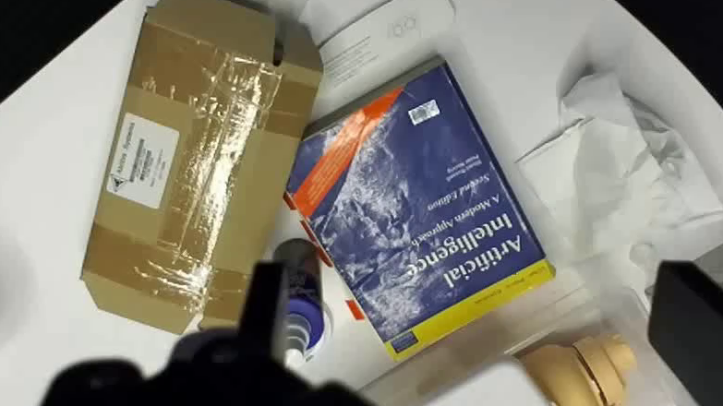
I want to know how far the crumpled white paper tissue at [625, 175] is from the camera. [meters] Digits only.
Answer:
0.626
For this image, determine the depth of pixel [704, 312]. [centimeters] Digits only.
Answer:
13.8
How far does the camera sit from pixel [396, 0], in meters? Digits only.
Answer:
0.611
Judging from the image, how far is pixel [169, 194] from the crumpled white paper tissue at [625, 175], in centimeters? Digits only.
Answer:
41.3
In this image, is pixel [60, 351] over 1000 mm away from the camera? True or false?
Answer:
false
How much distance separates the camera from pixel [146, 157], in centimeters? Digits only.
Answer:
59.3
